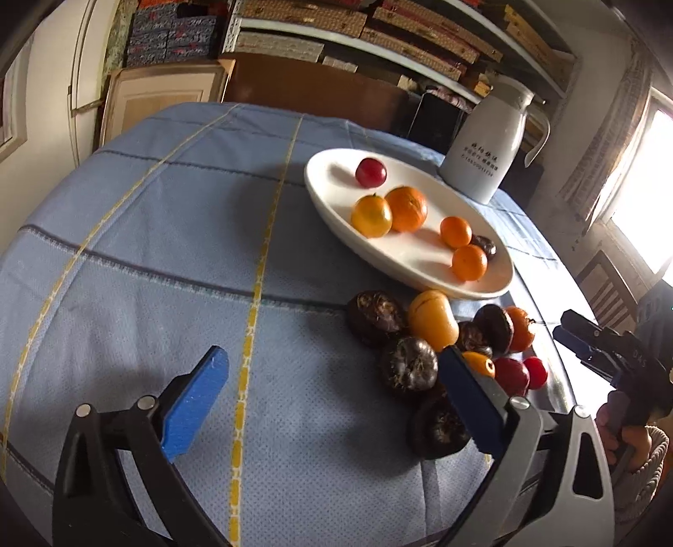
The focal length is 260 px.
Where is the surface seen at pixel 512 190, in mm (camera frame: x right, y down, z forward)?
(1095, -529, 1237)

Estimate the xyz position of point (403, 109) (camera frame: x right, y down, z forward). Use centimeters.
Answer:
(34.3, -81.5, 103.6)

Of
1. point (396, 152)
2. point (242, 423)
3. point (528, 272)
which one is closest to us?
point (242, 423)

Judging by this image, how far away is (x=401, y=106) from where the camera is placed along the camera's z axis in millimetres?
1024

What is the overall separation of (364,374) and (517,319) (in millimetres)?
152

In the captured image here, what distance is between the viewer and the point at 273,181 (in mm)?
274

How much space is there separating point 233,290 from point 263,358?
52 mm

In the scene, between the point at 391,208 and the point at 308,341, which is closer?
the point at 308,341

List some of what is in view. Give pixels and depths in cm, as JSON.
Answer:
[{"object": "dark brown fruit", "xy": [408, 366], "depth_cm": 13.9}, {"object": "blue checked cloth", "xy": [147, 252], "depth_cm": 15.8}]

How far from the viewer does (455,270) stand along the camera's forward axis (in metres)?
0.230

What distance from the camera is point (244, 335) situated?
14.4 cm

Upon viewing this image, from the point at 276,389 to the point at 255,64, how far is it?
4.097ft

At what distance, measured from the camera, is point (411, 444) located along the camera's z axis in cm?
11.6

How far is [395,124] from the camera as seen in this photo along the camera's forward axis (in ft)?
3.565

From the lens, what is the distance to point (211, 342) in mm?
134

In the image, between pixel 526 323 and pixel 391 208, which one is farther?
pixel 391 208

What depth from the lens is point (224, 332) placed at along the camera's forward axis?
0.463 ft

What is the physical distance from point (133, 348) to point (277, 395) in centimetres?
8.8
